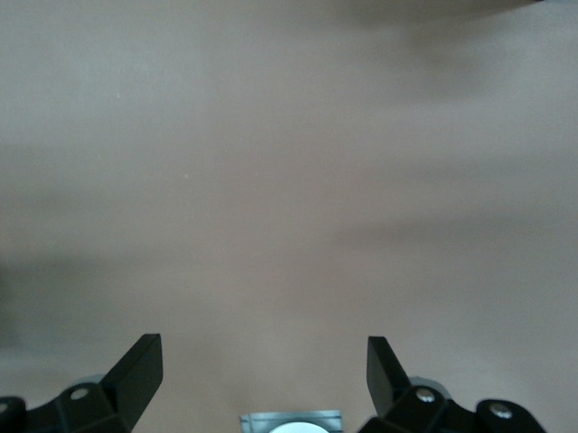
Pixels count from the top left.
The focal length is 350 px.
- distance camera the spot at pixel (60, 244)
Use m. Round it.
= 0.57
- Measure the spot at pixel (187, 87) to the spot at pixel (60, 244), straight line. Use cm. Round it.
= 34
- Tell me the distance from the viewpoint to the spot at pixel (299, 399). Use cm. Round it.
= 66
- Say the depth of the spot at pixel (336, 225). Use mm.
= 550
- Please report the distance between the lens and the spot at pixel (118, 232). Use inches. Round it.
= 22
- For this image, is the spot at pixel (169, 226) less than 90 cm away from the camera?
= yes
